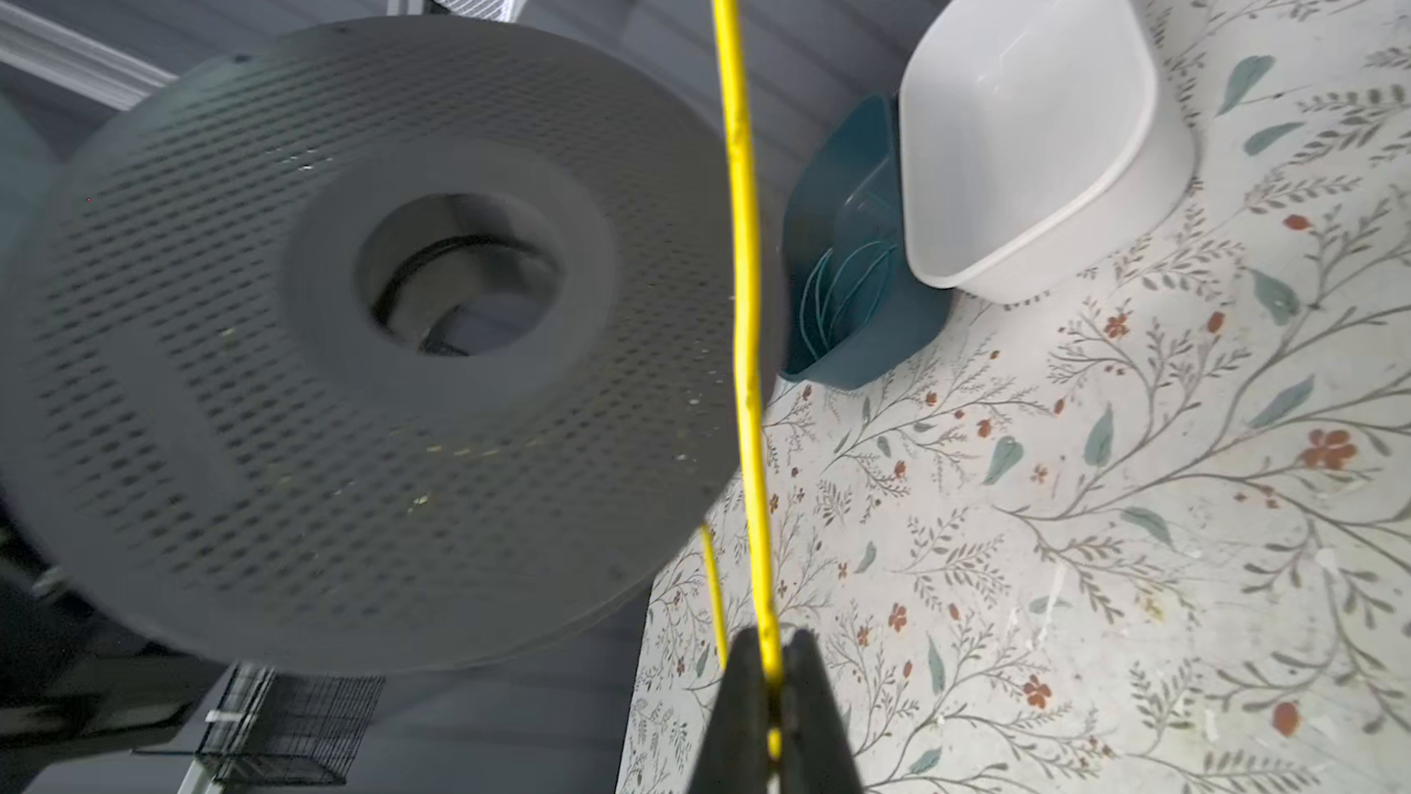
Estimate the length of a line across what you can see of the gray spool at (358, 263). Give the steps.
Real size ≈ 18.6 cm
Edges: (352, 23), (370, 672)
Size in the image = √((370 - 352)² + (672 - 23)²) = 649 px
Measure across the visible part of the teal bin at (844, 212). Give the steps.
Real size ≈ 25.3 cm
Edges: (865, 384), (869, 97)
Size in the image = √((869 - 865)² + (384 - 97)²) = 287 px
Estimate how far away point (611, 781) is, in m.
0.690
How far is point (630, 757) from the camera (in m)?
0.636
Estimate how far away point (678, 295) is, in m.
0.173
